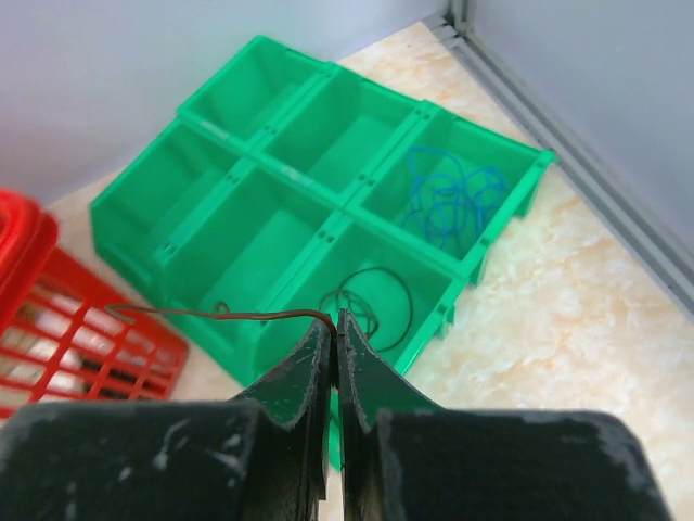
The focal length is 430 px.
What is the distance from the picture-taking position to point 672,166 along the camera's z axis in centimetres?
38.7

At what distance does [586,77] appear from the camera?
1.440ft

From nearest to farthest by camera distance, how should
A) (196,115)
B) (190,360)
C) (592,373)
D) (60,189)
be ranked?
1. (592,373)
2. (190,360)
3. (196,115)
4. (60,189)

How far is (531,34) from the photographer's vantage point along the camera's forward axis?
1.601 ft

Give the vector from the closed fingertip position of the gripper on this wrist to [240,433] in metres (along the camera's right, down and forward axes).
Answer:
(-0.004, -0.007, -0.117)

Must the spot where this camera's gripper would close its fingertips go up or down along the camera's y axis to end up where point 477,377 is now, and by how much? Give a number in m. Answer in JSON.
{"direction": "down", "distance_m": 0.079}

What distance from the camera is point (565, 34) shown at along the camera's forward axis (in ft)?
1.441

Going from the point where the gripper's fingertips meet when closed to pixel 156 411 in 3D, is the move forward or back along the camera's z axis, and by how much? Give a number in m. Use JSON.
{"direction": "back", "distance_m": 0.115}

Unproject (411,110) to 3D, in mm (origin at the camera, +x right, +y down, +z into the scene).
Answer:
(69, -165, 456)

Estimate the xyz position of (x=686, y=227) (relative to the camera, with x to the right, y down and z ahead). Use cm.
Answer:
(31.0, -3.3, 38.3)

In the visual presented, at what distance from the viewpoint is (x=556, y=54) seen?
0.465m

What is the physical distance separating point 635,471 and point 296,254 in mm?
430

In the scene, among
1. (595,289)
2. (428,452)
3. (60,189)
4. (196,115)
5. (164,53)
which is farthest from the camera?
(60,189)

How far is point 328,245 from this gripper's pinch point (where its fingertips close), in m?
0.217

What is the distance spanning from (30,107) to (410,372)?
508 mm

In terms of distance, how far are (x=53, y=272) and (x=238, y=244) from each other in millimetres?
215

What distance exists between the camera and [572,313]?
0.377 metres

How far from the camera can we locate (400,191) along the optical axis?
421 mm

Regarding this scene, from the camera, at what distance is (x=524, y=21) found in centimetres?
49.0

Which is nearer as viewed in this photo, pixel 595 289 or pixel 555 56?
pixel 595 289

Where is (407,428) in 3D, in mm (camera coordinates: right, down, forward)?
(5, 13, 33)

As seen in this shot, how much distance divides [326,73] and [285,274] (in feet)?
0.752

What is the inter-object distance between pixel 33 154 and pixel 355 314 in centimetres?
45.3

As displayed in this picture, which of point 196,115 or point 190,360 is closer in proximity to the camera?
point 190,360

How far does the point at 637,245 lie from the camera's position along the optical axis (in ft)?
1.289

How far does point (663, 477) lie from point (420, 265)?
0.240 m

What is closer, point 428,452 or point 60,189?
point 428,452
